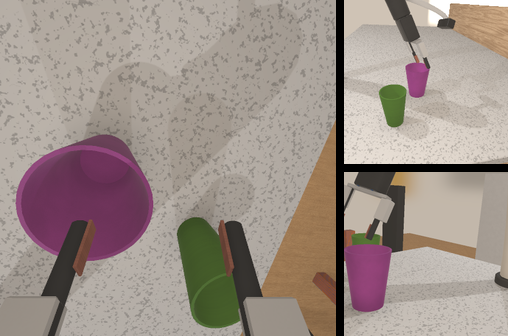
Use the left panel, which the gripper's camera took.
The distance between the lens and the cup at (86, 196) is 8.5 inches.
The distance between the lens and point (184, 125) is 9.7 inches.
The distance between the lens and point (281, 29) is 9.1 inches.
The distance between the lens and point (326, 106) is 10.7 inches.
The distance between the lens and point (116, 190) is 9.1 inches.
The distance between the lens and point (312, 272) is 70.2 inches.
